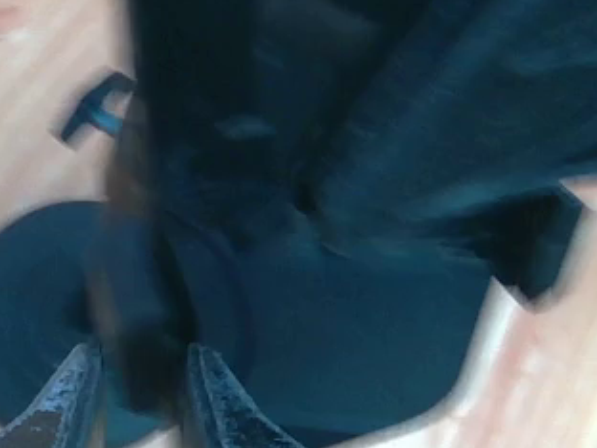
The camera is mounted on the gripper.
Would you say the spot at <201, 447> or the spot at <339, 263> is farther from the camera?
the spot at <339, 263>

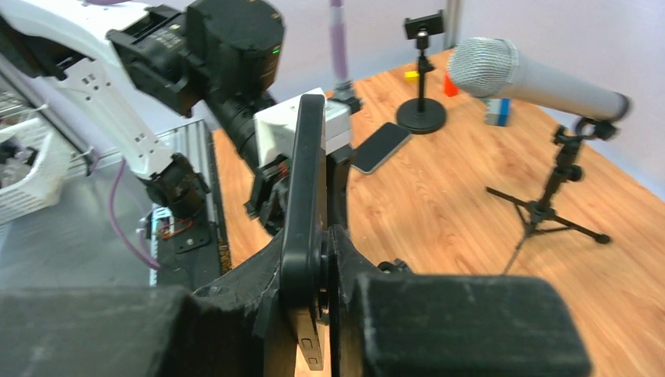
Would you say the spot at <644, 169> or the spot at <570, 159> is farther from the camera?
the spot at <644, 169>

